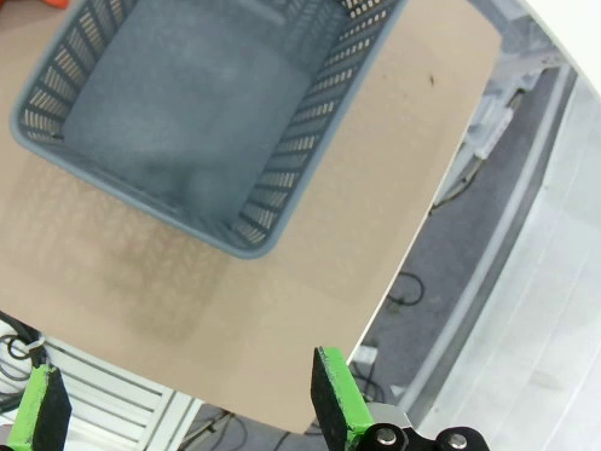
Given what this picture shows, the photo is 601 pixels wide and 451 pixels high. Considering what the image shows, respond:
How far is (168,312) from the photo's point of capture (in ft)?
1.511

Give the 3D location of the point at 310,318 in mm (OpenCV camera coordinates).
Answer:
(11, 97, 455)

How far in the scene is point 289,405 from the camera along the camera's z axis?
458 millimetres

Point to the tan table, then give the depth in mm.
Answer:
(399,142), 444 mm

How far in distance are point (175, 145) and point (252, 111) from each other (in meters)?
0.088

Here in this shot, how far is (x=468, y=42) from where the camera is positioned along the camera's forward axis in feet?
1.446

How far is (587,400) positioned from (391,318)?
72.6 cm

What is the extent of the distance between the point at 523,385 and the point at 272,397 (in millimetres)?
1145

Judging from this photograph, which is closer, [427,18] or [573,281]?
[427,18]

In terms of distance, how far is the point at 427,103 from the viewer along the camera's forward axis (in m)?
0.442

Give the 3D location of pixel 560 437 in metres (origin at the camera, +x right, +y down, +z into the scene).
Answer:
(0.793, 0.609, 1.052)

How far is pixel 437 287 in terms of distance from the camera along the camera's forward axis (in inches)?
58.76

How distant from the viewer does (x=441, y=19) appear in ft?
1.449

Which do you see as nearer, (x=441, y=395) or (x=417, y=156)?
(x=417, y=156)

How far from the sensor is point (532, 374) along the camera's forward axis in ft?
4.069

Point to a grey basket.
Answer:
(250, 244)

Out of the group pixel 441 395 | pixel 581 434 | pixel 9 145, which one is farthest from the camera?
pixel 441 395

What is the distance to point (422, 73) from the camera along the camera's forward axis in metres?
0.440

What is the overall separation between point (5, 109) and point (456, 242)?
4.655 ft
